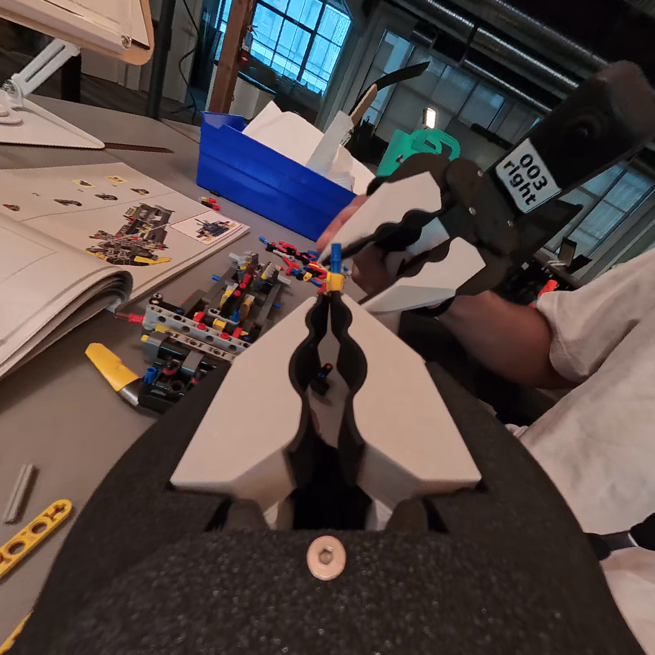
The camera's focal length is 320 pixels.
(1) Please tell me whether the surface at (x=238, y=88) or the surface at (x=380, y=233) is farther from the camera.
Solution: the surface at (x=238, y=88)
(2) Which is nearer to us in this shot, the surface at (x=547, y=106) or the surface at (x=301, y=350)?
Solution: the surface at (x=301, y=350)
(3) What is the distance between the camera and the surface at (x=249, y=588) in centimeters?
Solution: 4.5 centimeters
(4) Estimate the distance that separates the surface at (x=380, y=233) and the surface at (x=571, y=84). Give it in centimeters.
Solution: 608.9 centimeters
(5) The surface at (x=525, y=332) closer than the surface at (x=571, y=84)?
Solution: yes
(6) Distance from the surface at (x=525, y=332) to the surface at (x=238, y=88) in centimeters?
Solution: 557.7 centimeters
